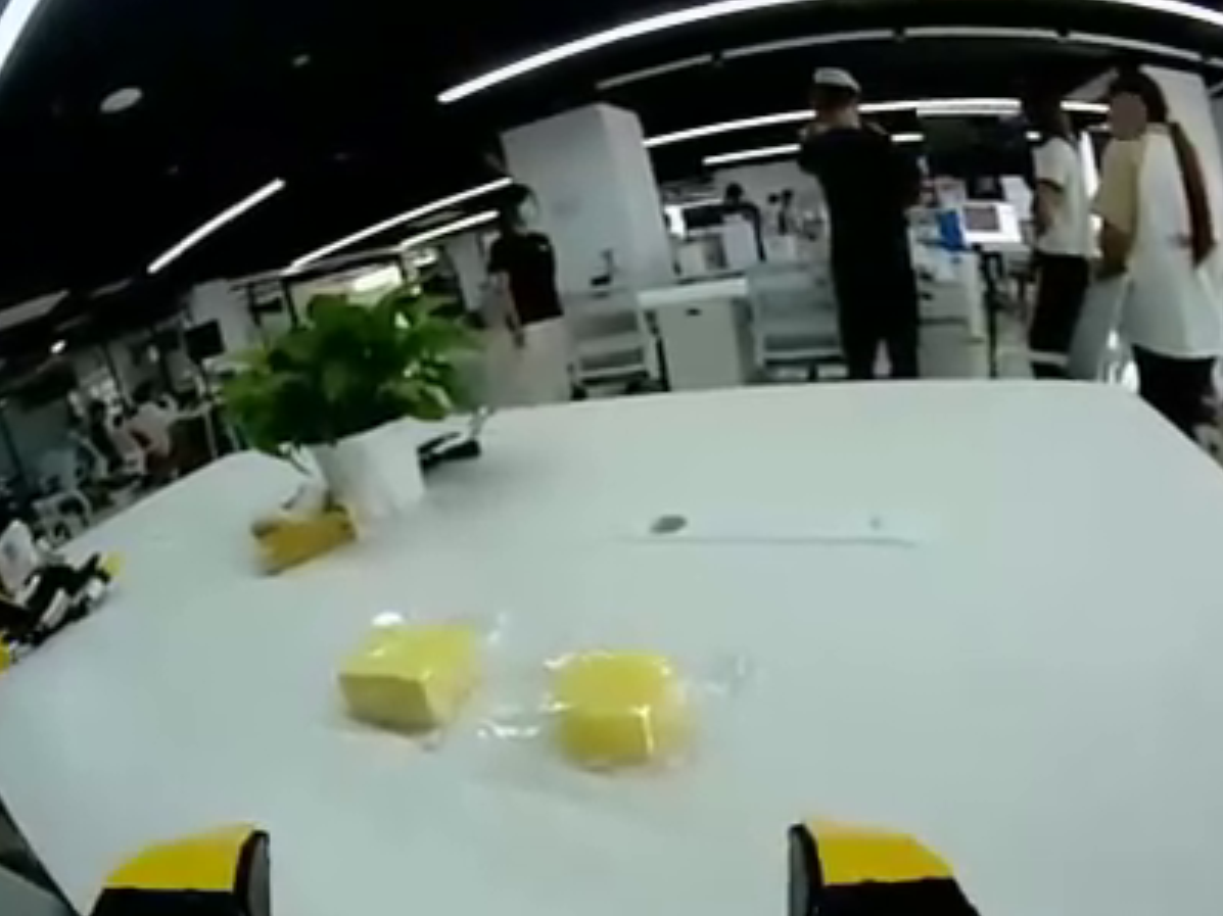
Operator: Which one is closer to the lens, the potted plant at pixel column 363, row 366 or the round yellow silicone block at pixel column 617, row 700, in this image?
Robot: round yellow silicone block
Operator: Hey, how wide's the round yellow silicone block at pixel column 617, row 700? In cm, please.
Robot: 7.9
